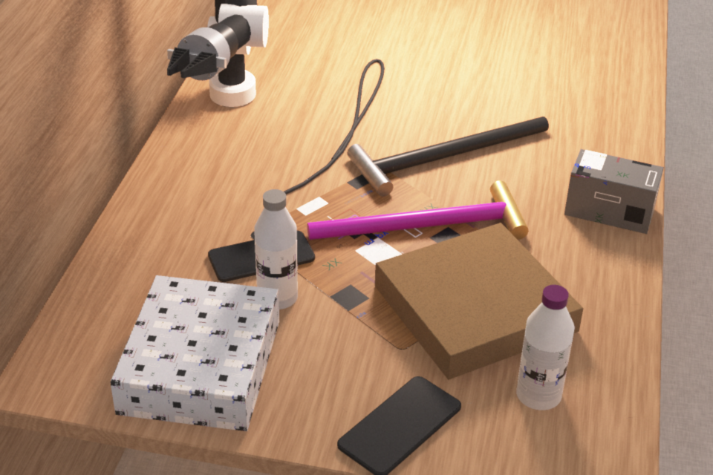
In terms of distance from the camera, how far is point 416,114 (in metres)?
1.98

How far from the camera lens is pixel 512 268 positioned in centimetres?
160.9

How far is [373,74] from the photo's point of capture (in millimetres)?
2078

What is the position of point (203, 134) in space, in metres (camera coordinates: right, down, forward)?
(-0.248, -0.167, 1.924)

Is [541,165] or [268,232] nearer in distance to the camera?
[268,232]

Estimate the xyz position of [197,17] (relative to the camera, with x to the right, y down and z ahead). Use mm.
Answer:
(-307, -424, 2274)

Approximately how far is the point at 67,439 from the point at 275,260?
61.3cm

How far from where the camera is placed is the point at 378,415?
1.45m

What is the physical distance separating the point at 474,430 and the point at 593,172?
48.1 centimetres

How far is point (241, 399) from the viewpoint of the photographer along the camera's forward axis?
1397 mm

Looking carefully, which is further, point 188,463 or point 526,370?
point 188,463

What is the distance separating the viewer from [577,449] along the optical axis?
1.42m

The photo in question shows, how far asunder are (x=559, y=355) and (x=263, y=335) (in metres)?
0.36

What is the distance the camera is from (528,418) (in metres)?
1.46

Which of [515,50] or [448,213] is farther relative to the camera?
[515,50]

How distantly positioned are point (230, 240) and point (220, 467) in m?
0.65

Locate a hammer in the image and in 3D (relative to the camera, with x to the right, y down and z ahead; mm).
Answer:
[429, 218], at (107, -28, 1728)

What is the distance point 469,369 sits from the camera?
1.51 m
